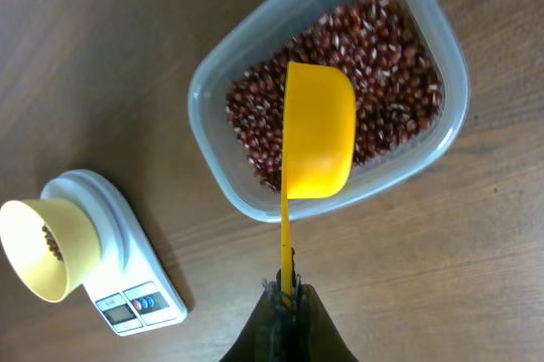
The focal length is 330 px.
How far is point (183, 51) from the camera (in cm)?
30.1
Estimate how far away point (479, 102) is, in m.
0.210
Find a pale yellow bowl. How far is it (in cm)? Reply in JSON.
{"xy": [52, 277], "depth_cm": 39.1}
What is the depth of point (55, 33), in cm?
37.1
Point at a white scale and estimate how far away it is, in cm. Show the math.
Pixel: (133, 295)
Endpoints: (65, 173), (152, 328)
Size in the image = √((152 - 65)² + (328 - 173)²) = 178 px
Real size ≈ 21.8 cm
Distance = focal length · real size / size in the image = 330 · 21.8 / 178 = 40.4 cm
